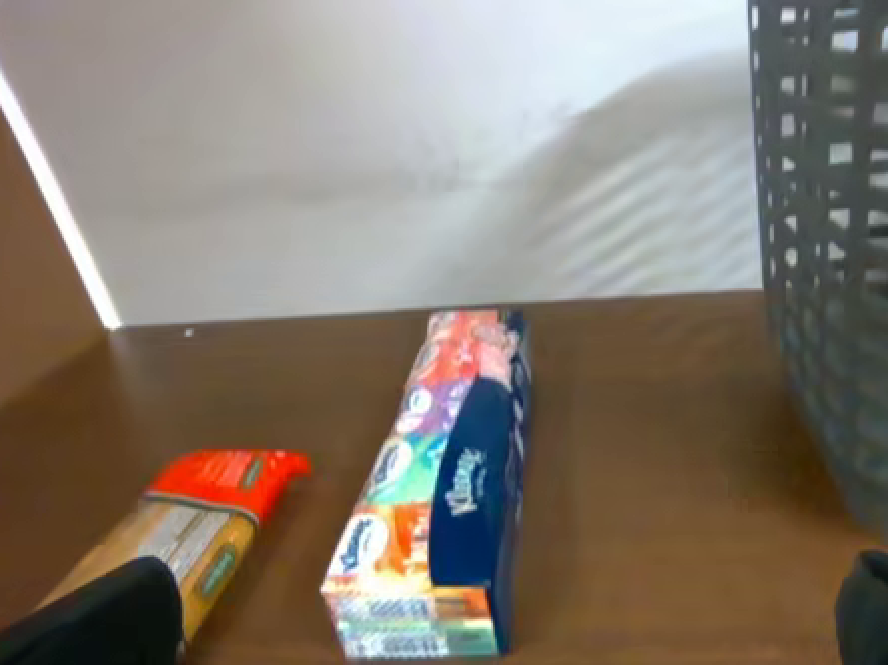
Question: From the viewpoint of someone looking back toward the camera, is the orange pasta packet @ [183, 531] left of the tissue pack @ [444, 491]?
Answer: no

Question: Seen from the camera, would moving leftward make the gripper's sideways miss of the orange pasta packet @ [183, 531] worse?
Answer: no

